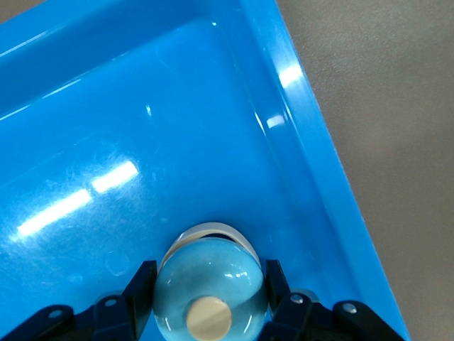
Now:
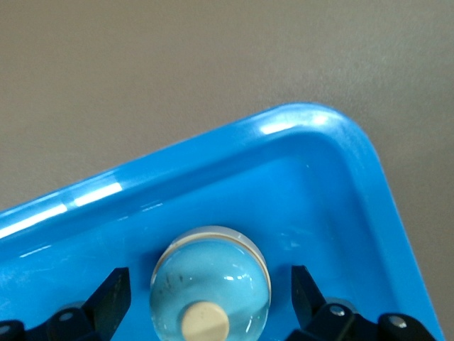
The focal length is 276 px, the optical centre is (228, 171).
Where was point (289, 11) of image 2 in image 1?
out of view
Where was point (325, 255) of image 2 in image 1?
[242, 118]
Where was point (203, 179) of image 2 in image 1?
[111, 41]
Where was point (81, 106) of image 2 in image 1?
out of view
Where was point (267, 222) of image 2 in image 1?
[183, 89]
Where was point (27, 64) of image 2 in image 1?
out of view
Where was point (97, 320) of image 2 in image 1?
on the gripper
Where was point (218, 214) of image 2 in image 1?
[135, 84]
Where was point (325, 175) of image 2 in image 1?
[232, 28]
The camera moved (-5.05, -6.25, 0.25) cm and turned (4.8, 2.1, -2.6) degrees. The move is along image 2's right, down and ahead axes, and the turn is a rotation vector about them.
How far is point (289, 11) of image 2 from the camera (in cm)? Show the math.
Match in image 1: out of view, so can't triangulate
Estimated depth ~ 15.5 cm
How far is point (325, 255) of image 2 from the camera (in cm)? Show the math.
Match in image 1: (242, 118)
Lens distortion: small
With the camera's turn undone = (242, 118) rotated by (-4.8, -2.1, 2.6) degrees = (234, 142)
Shift in y = 142 - 255 = -113 px
Pixels from centre = 142 - 171 = -29 px
Depth = (focal length * move down - pixels from centre * move ahead) / shift = (276 * (-6.25) - (-29) * 0.25) / (-113) = (-1725 - (-7.25)) / (-113) = -1717.75 / (-113) = 15.2 cm
